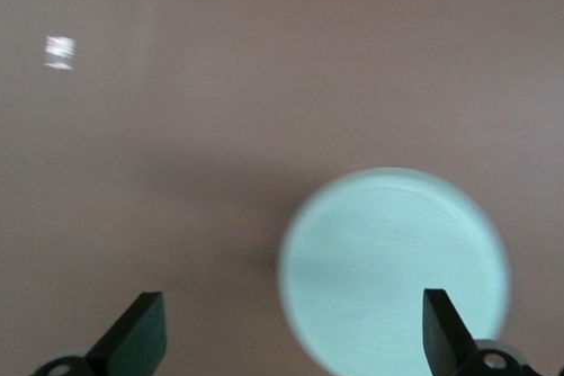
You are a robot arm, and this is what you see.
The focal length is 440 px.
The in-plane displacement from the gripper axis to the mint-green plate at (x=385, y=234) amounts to 5.8 cm right and 3.1 cm down.
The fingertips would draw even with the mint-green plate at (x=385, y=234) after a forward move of 17.1 cm.
